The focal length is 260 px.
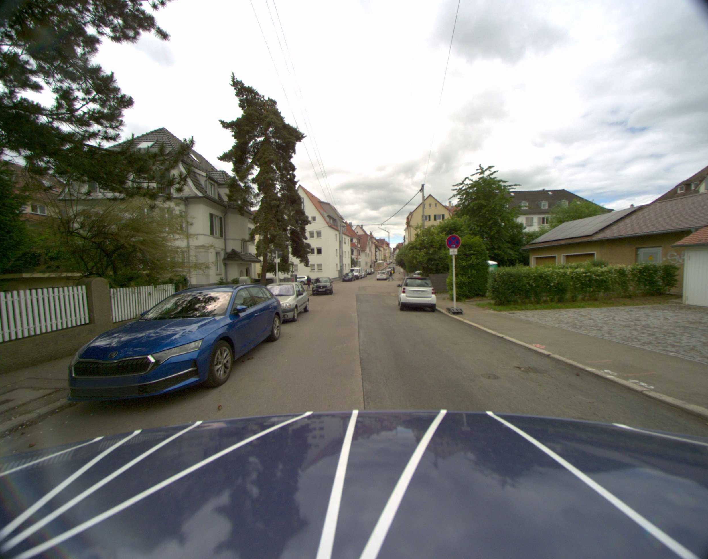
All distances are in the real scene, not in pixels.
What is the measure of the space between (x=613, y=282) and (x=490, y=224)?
1543cm

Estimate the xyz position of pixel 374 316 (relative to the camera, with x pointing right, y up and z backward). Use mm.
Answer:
(807, -1439, -10128)

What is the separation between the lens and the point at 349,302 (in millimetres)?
15810

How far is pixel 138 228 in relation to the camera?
6643 millimetres

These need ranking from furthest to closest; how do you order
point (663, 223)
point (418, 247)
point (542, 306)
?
point (418, 247) > point (663, 223) > point (542, 306)

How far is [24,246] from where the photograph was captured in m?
4.41

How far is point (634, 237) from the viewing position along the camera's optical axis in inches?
531

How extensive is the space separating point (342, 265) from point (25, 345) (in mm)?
47306

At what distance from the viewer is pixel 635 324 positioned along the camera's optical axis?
765 cm

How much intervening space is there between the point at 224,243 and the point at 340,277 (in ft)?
95.5

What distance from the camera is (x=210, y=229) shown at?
70.1ft

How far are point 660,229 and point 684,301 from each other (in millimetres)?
3899

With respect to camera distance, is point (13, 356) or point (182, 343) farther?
point (13, 356)

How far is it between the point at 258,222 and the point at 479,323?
18288 mm

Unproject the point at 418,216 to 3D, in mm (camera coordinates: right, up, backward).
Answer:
(14907, 14540, -60772)

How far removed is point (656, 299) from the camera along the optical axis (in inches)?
436

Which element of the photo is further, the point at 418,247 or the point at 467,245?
the point at 418,247

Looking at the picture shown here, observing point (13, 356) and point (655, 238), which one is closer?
point (13, 356)

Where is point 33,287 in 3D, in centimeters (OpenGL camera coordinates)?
(-1096, -27, -899)

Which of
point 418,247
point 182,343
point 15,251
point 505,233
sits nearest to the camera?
point 182,343

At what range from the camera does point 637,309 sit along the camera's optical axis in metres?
10.0

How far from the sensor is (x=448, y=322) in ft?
29.6

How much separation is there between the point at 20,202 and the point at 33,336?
239 cm
